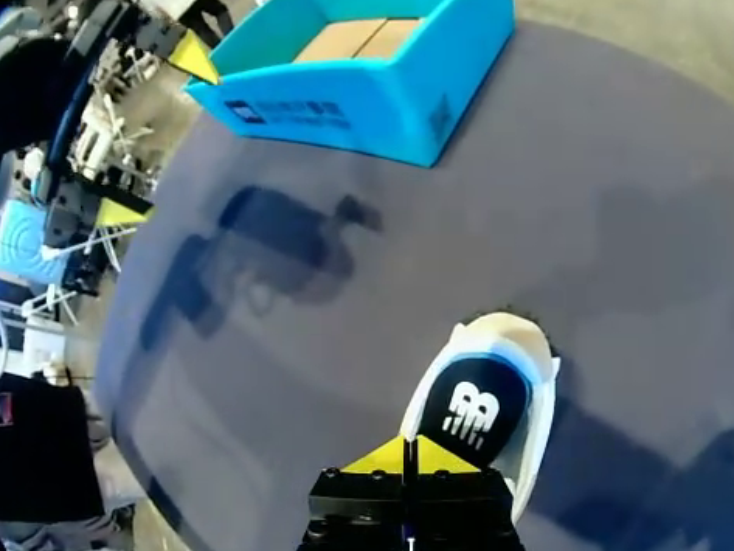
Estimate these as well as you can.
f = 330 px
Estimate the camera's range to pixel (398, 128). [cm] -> 28.0 centimeters
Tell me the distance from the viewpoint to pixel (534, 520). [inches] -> 7.6 inches
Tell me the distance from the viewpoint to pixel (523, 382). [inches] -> 5.8 inches
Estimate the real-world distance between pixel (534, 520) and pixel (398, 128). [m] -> 0.373 meters
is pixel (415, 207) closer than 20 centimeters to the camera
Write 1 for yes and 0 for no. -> 0
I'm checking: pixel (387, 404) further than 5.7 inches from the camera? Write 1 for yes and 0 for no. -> 1
